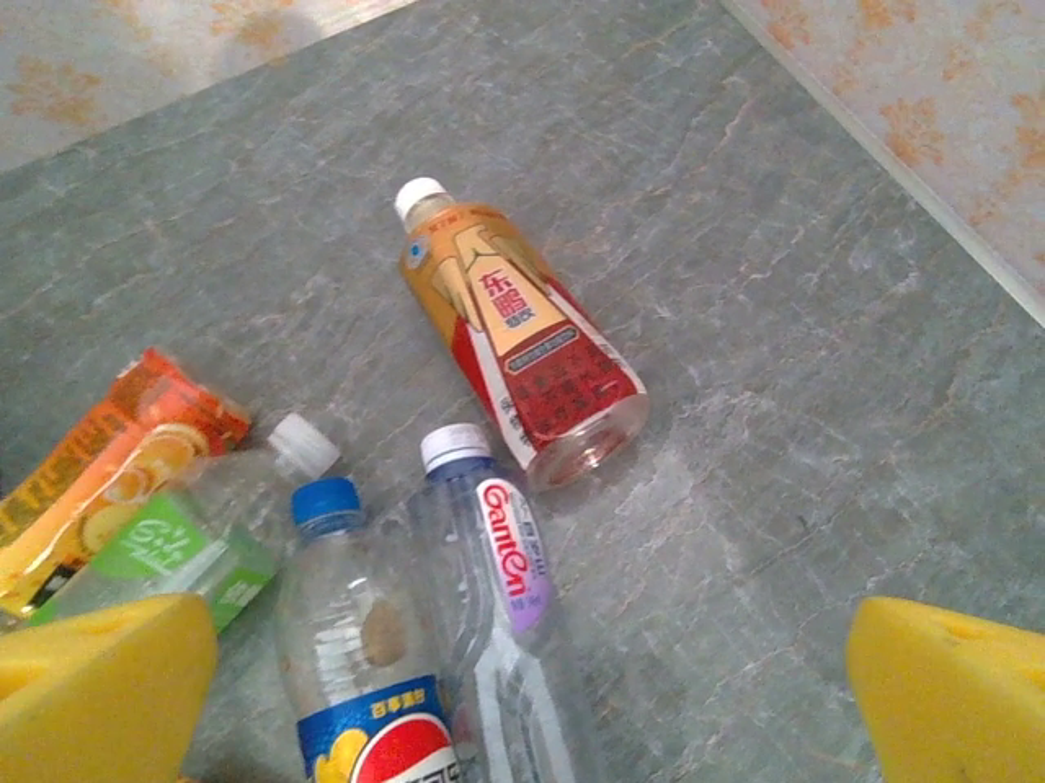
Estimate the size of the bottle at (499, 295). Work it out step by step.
Physical size: about 18.5 cm
Edges: (425, 177), (604, 460)
Size in the image = sqrt((604 - 425)^2 + (460 - 177)^2) = 335 px
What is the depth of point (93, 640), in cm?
7.4
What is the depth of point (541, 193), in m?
0.402
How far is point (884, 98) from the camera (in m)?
0.435
